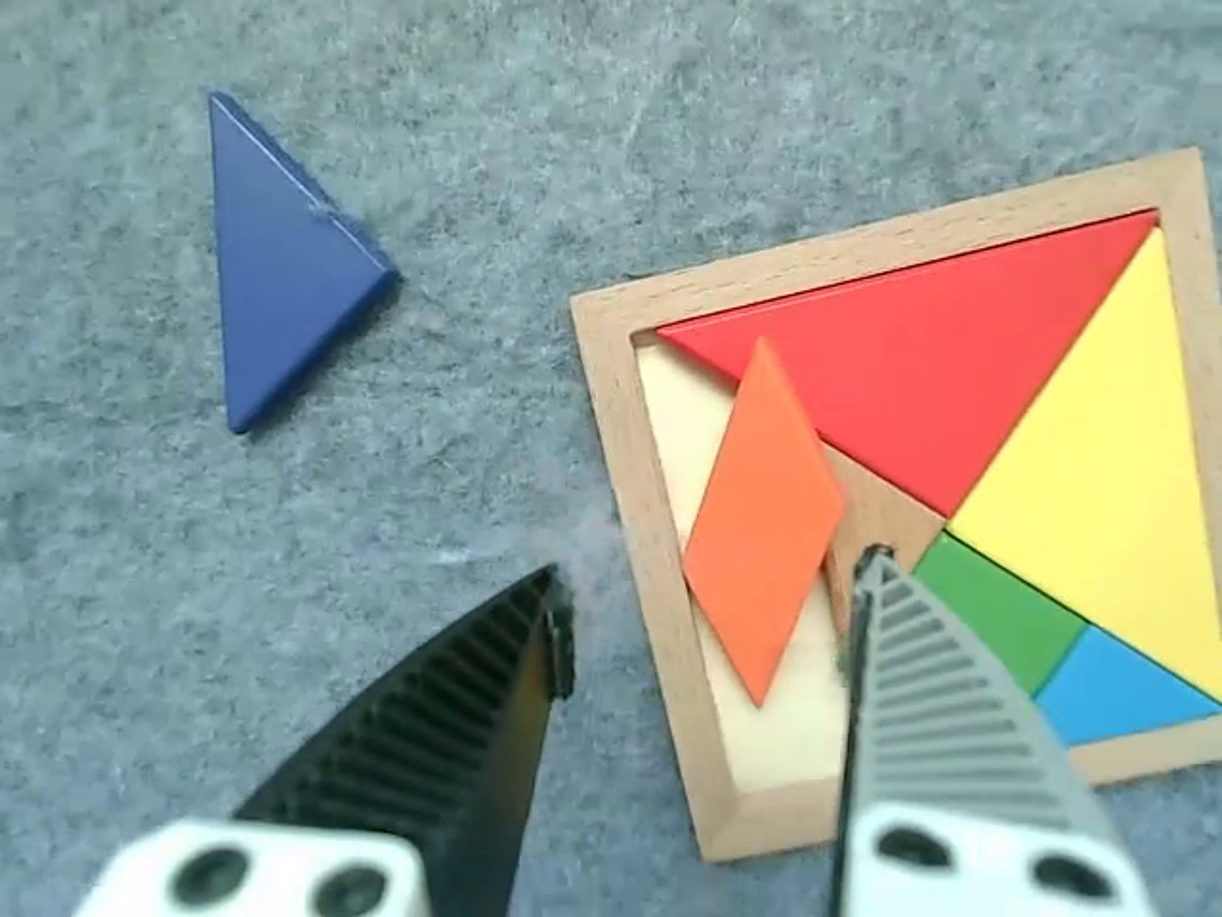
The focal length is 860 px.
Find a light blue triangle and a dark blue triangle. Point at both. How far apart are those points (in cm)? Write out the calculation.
Light blue triangle: pixel (1104, 692), depth: about 17.0 cm
Dark blue triangle: pixel (298, 268), depth: about 16.5 cm
Gap across the image: about 17.6 cm
Depth gap = 17.0 - 16.5 = 0.5 cm
Total distance = sqrt(gap across the image^2 + depth gap^2) = sqrt(17.6^2 + 0.5^2) = 17.6 cm
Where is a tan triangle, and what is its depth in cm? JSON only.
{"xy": [881, 514], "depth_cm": 16.6}
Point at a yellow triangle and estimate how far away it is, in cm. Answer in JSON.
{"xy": [1083, 505], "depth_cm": 16.5}
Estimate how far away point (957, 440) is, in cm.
16.4
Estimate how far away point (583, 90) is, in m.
0.168
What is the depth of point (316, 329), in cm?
16.6
